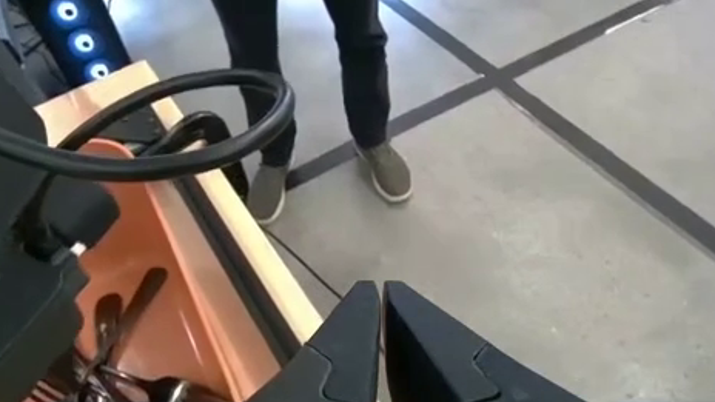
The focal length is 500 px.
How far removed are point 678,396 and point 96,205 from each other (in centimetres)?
128.0

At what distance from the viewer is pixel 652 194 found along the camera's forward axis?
4.821 feet

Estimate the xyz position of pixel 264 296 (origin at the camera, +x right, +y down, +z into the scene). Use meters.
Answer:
(-0.070, 0.072, 0.373)

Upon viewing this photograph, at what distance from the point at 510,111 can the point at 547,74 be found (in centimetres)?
25.0

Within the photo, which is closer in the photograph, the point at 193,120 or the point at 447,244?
the point at 193,120

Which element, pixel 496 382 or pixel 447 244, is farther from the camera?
pixel 447 244

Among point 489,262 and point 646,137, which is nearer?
point 489,262

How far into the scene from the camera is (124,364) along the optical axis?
359 millimetres

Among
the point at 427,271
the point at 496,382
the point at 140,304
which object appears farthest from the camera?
the point at 427,271

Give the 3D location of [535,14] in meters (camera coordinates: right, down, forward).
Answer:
(0.728, -0.762, 2.105)

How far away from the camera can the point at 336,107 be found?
6.008 ft

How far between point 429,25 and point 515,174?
0.874 metres

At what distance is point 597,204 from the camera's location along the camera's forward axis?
1464 mm

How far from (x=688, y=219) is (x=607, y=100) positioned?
514 millimetres

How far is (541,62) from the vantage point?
6.242ft

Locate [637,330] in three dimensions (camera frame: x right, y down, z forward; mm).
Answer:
(674, 313, 1214)

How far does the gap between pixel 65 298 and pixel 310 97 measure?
1750 mm

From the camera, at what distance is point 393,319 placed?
90mm

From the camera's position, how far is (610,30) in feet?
6.526

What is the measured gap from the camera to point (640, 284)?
1.292 meters

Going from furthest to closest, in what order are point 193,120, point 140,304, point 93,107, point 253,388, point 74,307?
point 93,107, point 193,120, point 140,304, point 253,388, point 74,307

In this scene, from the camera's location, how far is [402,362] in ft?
0.284

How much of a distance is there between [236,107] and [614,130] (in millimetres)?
1312
